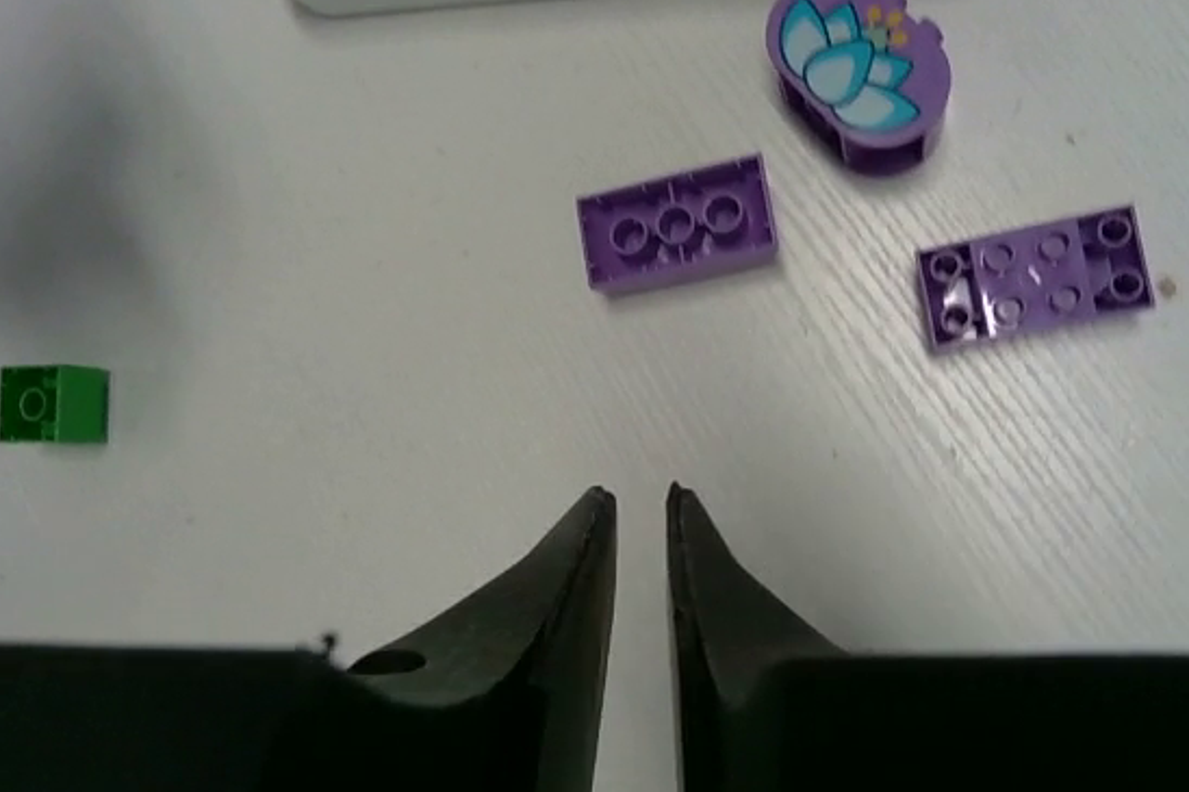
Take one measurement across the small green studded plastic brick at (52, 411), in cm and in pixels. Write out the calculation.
Physical size ~ 3.1 cm
Opposite edges: (52, 440), (54, 365)
Size in the image = sqrt((54 - 52)**2 + (440 - 365)**2) = 75 px
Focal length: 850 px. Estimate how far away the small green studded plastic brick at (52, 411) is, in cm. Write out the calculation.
Depth = focal length * physical size / size in the image = 850 * 3.1 / 75 = 35.1 cm
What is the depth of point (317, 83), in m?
0.339
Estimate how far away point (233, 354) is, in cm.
34.3
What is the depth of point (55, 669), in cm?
3.3
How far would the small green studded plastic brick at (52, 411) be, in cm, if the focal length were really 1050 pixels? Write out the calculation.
Depth = focal length * physical size / size in the image = 1050 * 3.1 / 75 = 43.4 cm
